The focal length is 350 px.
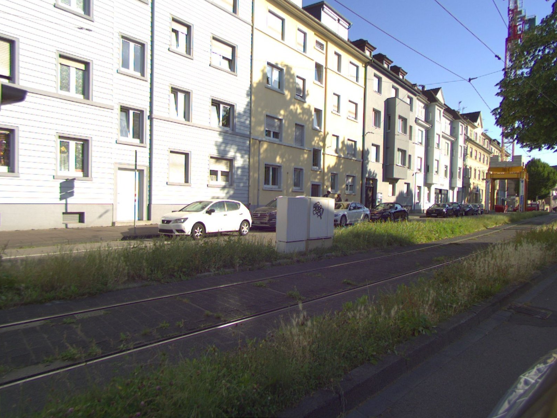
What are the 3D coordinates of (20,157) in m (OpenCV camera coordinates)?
(-8.94, -1.69, 11.34)

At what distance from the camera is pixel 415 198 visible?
4164cm

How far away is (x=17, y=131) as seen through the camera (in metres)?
11.3

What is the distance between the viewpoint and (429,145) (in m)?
44.6

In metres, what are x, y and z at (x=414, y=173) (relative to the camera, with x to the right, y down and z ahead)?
(15.57, -3.93, 40.86)

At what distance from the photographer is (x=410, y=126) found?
36884mm

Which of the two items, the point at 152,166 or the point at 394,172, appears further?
the point at 394,172

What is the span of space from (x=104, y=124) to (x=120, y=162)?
63.3 inches

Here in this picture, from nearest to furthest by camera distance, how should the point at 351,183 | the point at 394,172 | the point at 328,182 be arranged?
the point at 328,182
the point at 351,183
the point at 394,172

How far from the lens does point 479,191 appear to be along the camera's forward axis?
67.3 metres

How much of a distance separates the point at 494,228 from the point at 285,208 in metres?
18.3

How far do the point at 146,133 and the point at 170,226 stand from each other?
5.65m

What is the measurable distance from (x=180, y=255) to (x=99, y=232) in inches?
276

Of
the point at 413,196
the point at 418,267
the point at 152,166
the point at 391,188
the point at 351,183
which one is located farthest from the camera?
the point at 413,196

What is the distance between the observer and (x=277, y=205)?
866 centimetres

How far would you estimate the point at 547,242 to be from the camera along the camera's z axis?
32.7 ft

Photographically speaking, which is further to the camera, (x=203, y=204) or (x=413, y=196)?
(x=413, y=196)

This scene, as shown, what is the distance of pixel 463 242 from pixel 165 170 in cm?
1278

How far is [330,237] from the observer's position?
437 inches

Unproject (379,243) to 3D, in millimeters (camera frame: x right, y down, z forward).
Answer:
(3227, 1051, 11356)

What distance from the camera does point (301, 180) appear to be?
24.4 m

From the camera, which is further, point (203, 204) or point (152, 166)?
point (152, 166)

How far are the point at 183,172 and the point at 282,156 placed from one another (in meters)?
7.64
